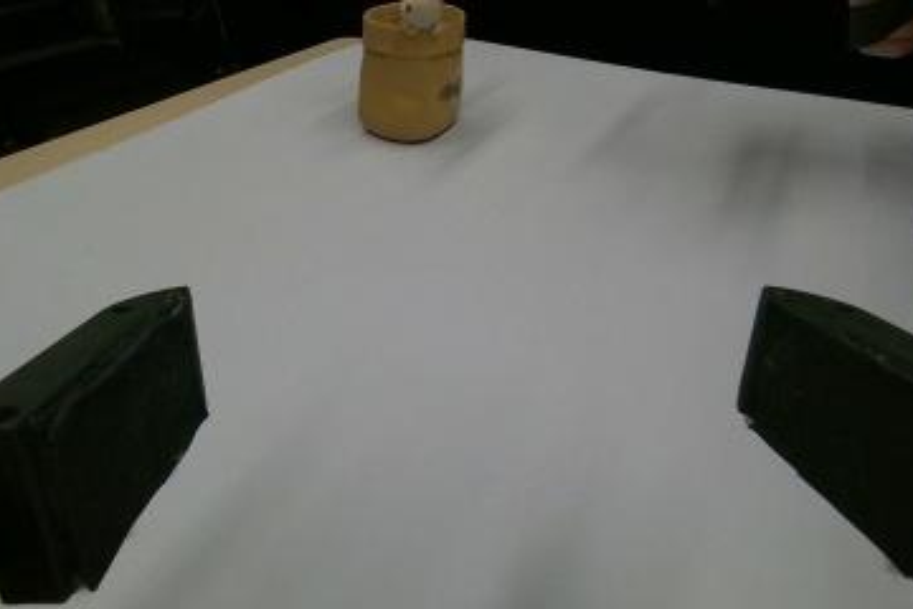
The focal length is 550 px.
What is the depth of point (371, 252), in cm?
29.8
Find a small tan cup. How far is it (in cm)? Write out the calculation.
Position in the image: (412, 64)
Edge pixels: (362, 70), (461, 75)
Size in the image = sqrt((461 - 362)^2 + (75 - 70)^2) = 99 px
Actual size ≈ 7.0 cm
Depth = focal length * actual size / size in the image = 550 * 7.0 / 99 = 38.9 cm
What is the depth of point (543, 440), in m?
0.206
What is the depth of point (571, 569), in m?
0.170
